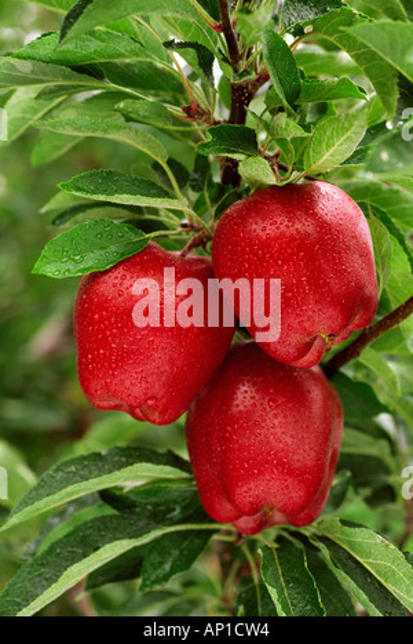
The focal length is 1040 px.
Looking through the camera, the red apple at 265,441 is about 490 mm away.
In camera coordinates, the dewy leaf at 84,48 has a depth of 467 mm.
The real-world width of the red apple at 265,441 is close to 73 mm.
